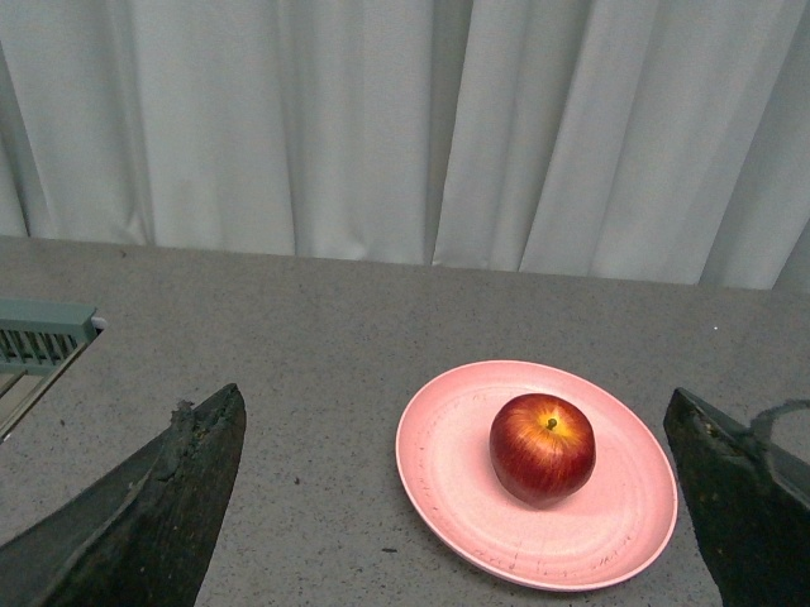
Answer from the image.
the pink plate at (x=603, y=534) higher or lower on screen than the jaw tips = lower
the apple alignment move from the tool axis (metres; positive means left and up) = [-0.090, -0.198]
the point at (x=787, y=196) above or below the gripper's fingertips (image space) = above
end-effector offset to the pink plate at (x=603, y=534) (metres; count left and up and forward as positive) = [-0.141, -0.269, 0.165]
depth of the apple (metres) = 0.370
